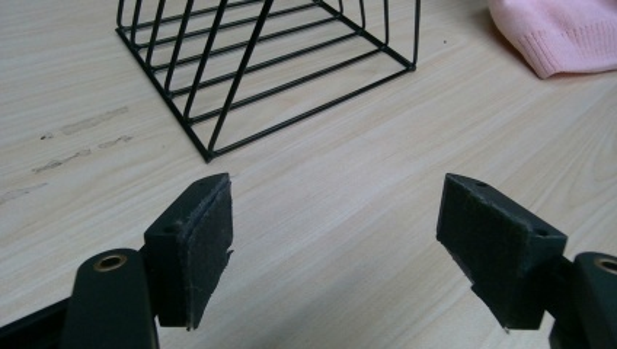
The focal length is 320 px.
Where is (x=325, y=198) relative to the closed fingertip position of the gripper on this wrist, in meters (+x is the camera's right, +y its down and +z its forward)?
(0.000, 0.006, 0.072)

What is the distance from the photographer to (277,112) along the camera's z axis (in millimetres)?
224

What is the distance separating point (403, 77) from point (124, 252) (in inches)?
9.91

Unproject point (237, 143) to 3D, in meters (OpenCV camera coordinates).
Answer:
(-0.045, -0.020, 0.200)

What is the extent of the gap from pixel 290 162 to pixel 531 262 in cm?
14.6

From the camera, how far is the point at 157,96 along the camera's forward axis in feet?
0.717

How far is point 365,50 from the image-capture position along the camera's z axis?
11.17 inches

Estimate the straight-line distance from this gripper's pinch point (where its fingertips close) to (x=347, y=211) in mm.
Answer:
71

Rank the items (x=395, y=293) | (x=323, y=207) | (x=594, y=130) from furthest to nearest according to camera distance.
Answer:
(x=594, y=130) > (x=323, y=207) > (x=395, y=293)

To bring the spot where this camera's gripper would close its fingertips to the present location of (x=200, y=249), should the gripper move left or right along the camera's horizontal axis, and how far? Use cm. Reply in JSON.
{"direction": "left", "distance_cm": 3.5}

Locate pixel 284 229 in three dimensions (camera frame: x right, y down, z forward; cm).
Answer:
(-1.3, 2.9, 17.1)

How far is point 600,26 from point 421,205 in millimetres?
302

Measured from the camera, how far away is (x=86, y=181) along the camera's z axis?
0.572ft

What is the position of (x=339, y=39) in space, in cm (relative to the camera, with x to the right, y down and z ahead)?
(2.8, -12.3, 28.7)

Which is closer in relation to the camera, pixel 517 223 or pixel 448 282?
pixel 517 223

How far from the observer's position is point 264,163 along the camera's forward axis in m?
0.196

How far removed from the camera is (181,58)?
24.7 centimetres

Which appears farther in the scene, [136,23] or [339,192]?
[136,23]

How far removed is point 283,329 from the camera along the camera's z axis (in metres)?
0.142

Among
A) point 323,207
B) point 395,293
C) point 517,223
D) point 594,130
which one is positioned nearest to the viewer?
point 517,223

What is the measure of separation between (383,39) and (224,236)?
27.2cm

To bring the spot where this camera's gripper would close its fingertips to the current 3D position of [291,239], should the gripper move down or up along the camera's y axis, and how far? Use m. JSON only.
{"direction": "down", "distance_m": 0.027}

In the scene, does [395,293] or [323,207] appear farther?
[323,207]

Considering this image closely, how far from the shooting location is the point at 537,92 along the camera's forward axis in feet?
0.906

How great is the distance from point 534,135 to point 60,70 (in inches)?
13.94

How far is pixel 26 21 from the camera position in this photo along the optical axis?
25.4 centimetres

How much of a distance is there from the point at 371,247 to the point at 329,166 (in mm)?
58
